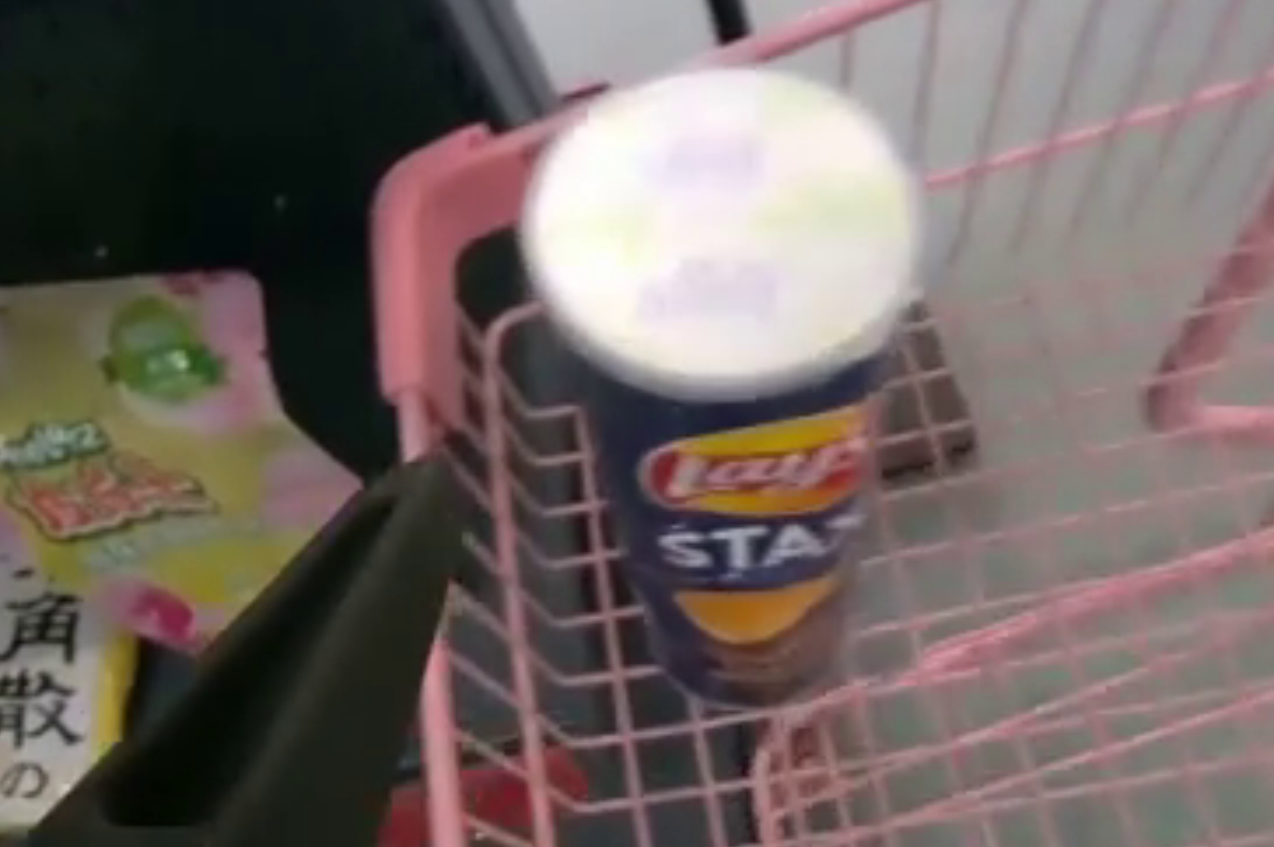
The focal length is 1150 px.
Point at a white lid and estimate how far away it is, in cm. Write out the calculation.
Position in the image: (722, 204)
Opposite edges: (519, 234), (918, 234)
Span in pixels = 918 - 519 = 399 px
Actual span ≈ 7.0 cm
Depth = focal length × actual span / span in pixels = 1150 × 7.0 / 399 = 20.2 cm
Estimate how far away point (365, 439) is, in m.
0.533
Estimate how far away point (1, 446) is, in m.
0.386
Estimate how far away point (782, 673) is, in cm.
34.8
